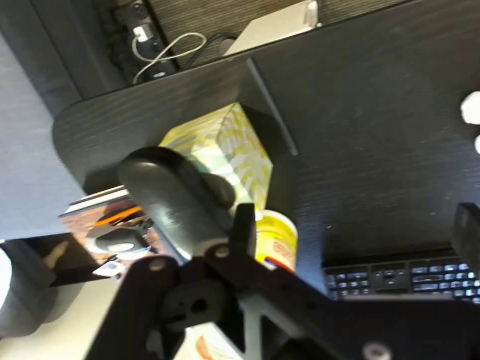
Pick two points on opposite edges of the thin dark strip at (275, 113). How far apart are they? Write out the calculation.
Physical size: about 15.1 cm
Edges: (248, 58), (297, 155)
Size in pixels = sqrt((297 - 248)^2 + (155 - 58)^2) = 109 px
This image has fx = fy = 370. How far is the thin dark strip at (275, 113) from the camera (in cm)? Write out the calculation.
Depth = focal length * physical size / size in pixels = 370 * 15.1 / 109 = 51.3 cm
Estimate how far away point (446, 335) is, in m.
0.084
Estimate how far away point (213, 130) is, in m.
0.434
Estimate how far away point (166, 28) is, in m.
1.165
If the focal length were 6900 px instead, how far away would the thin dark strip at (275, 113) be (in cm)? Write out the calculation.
Depth = focal length * physical size / size in pixels = 6900 * 15.1 / 109 = 955.9 cm
